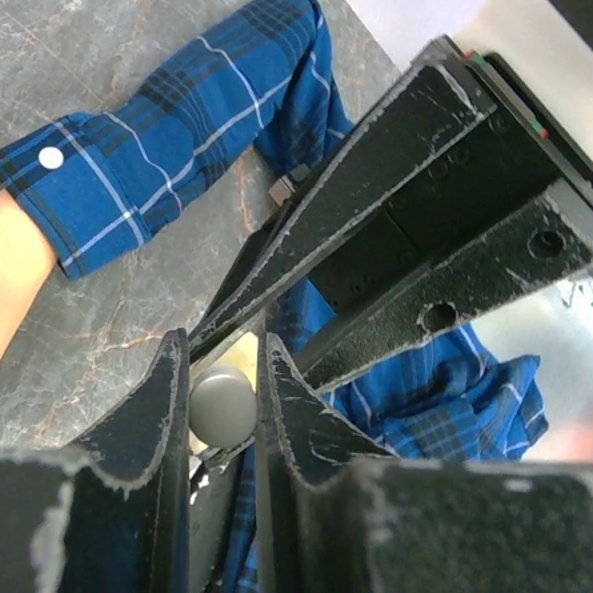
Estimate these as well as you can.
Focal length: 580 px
1. From this photo, how wide is the cuff? Use metres.
That'd be about 0.053 m.
2. How far is the cuff at pixel (x=59, y=179) to the plaid sleeve at pixel (x=107, y=172)? Use metres.
Roughly 0.028 m in a straight line.
3. Let me know the length of the cuff. Use metres.
Roughly 0.082 m.
4. Compute the depth of the plaid sleeve at pixel (x=107, y=172) in camera coordinates. Use metres.
The depth is 0.324 m.
